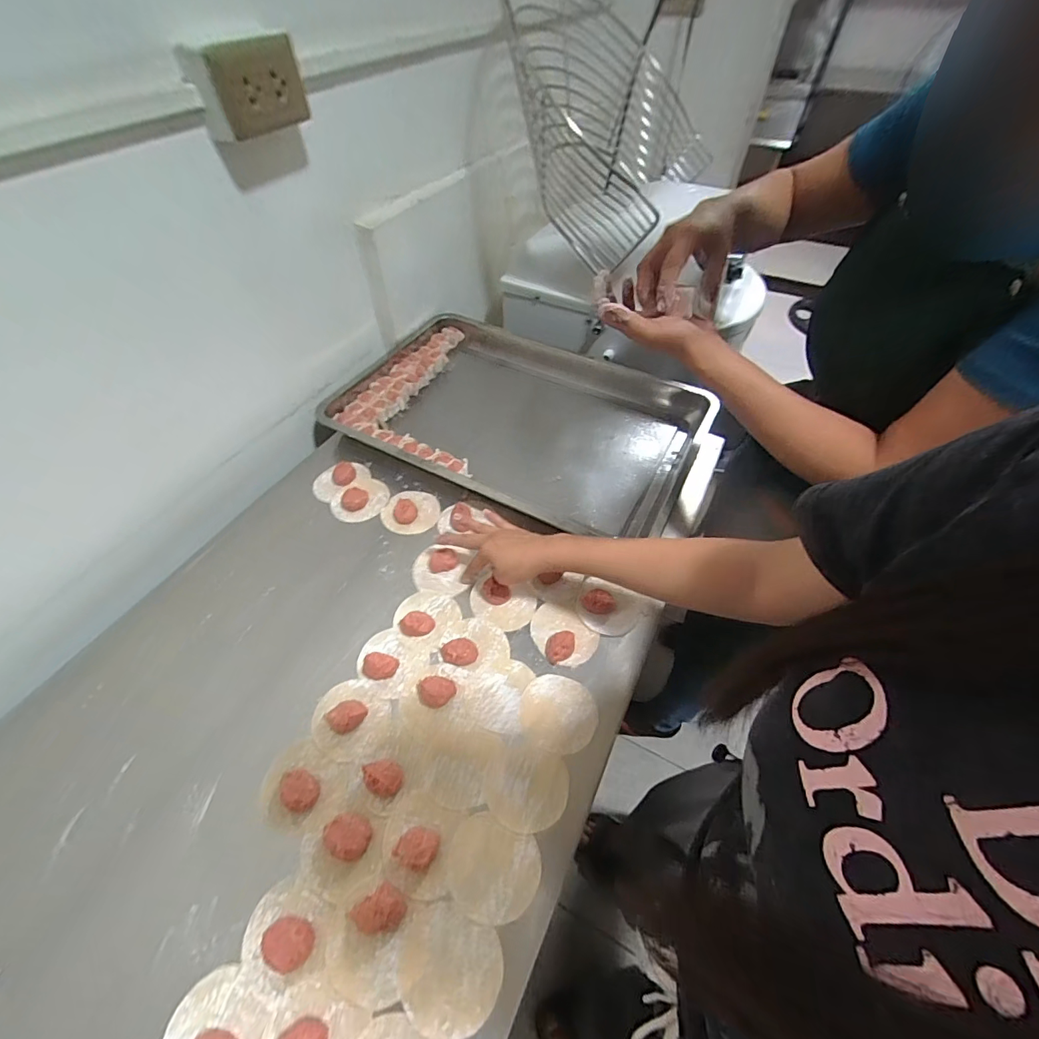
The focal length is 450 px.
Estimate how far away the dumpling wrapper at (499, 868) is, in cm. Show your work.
Edge pixels: (490, 812), (490, 925)
Real size ~ 10.4 cm
Size in pixels = 925 - 812 = 113 px
Depth = focal length * real size / size in pixels = 450 * 10.4 / 113 = 41.4 cm
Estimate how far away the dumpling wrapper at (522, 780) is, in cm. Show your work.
Edge pixels: (542, 747), (509, 828)
Real size ~ 8.9 cm
Size in pixels = sqrt((542 - 509)**2 + (828 - 747)**2) = 87 px
Depth = focal length * real size / size in pixels = 450 * 8.9 / 87 = 46.0 cm
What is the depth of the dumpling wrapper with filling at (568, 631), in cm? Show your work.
Edge pixels: (535, 611), (588, 660)
Real size ~ 8.8 cm
Size in pixels = sqrt((588 - 535)**2 + (660 - 611)**2) = 72 px
Depth = focal length * real size / size in pixels = 450 * 8.8 / 72 = 55.0 cm
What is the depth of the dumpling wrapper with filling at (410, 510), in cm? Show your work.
Edge pixels: (380, 512), (441, 512)
Real size ~ 9.2 cm
Size in pixels = 441 - 380 = 61 px
Depth = focal length * real size / size in pixels = 450 * 9.2 / 61 = 67.9 cm
